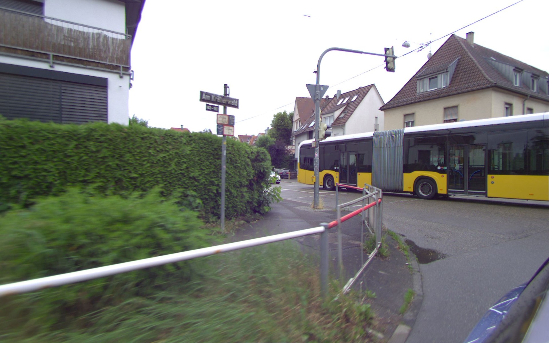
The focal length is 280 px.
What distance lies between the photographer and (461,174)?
13281mm

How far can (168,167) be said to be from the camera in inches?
207

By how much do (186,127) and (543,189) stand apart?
12.1 meters

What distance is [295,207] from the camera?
9660mm

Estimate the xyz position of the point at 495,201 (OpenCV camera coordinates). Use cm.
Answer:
(936, 132, 1185)

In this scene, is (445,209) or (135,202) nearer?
(135,202)

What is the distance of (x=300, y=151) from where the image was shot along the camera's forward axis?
20.8 meters

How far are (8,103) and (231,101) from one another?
6.14m

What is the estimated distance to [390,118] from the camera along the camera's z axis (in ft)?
97.7

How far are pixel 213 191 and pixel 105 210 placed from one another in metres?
2.05

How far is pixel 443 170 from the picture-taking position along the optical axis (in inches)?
490

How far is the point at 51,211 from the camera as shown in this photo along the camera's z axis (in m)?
4.29

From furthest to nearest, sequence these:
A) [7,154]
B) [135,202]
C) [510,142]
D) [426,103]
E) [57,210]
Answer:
[426,103] → [510,142] → [135,202] → [57,210] → [7,154]

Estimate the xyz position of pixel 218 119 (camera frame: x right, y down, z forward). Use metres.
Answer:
(-1.04, -0.92, 5.60)

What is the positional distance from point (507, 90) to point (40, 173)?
29.2 metres

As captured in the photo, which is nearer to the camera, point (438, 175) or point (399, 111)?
point (438, 175)

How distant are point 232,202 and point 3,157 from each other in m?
3.93

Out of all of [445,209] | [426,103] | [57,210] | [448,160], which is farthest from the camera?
[426,103]

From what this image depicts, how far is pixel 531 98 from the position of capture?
79.9 ft

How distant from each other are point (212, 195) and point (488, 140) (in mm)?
11199

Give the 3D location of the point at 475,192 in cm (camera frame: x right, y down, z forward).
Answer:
(834, 96, 1155)

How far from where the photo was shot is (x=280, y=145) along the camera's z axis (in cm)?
5089

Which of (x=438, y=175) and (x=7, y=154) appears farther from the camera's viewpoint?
(x=438, y=175)
